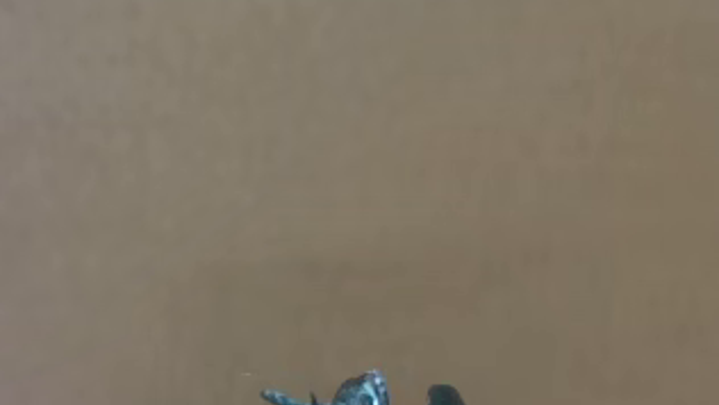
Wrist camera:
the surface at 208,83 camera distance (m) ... 0.322
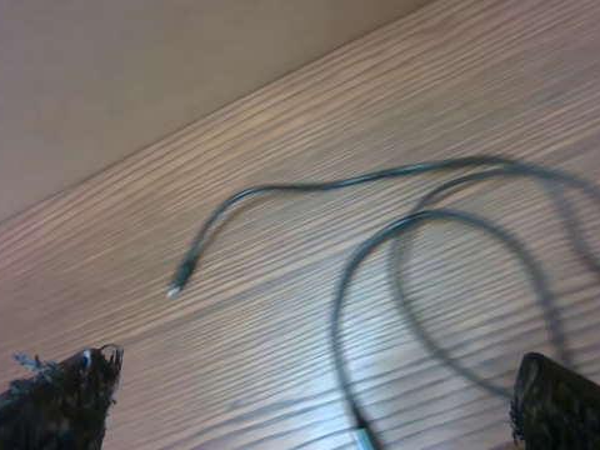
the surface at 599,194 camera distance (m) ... 0.257
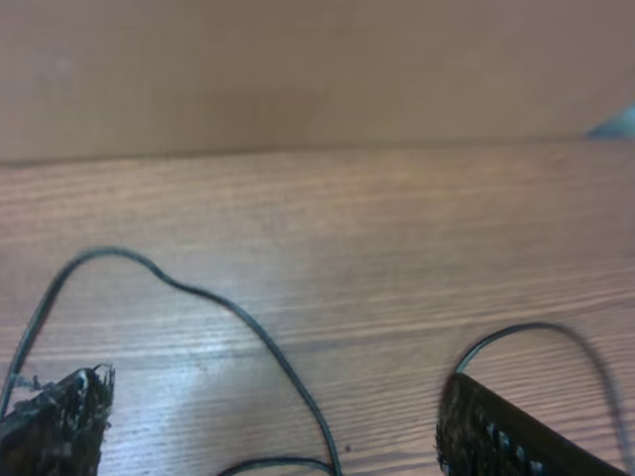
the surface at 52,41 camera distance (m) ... 0.232
